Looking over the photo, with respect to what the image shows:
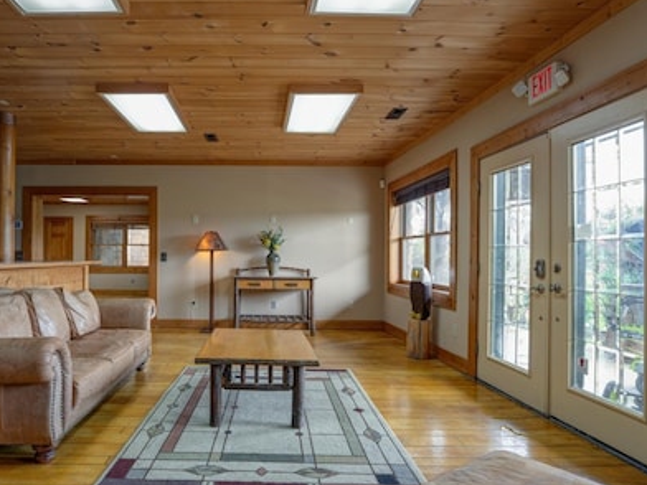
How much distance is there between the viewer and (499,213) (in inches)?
156

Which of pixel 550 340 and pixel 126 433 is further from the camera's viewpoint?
pixel 550 340

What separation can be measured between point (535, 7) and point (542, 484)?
96.2 inches

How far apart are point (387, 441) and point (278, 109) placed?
2915 mm

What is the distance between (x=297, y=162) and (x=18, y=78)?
3.79 metres

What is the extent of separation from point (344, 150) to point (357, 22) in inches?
128

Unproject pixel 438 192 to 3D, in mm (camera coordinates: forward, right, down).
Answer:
(5212, 1199, -540)

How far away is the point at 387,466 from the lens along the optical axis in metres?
2.35

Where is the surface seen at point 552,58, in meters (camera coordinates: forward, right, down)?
(3.25, 1.45, -1.19)

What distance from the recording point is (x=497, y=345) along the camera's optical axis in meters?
3.93

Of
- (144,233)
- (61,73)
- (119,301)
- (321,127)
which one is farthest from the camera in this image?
(144,233)

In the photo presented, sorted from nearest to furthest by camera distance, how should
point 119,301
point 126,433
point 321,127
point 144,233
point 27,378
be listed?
point 27,378 < point 126,433 < point 119,301 < point 321,127 < point 144,233

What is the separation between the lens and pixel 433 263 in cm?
537

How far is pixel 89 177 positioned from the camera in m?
6.11

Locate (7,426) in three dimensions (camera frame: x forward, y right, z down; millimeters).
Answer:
(2023, -1540, 897)

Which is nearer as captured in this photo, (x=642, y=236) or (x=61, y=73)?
(x=642, y=236)

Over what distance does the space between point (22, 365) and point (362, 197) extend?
531 cm

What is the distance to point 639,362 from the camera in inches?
102

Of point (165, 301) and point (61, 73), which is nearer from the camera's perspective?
point (61, 73)

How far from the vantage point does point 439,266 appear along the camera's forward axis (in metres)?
5.27

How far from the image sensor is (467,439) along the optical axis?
279 centimetres

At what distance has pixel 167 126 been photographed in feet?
14.8

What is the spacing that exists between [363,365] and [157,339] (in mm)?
2634
